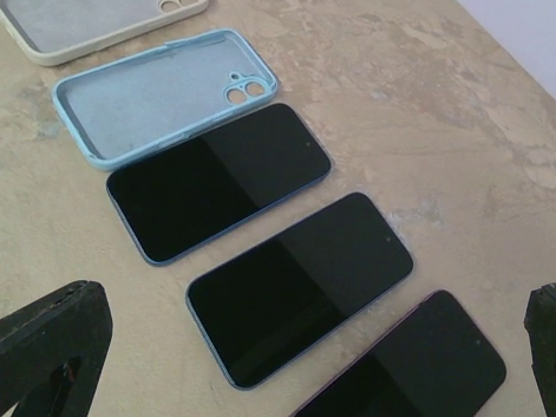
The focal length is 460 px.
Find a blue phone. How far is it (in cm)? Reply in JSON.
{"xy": [189, 193], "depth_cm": 30.3}
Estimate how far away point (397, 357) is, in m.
0.290
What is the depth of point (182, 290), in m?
0.279
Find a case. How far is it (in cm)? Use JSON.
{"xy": [126, 109], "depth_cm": 32.4}
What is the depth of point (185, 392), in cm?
25.2
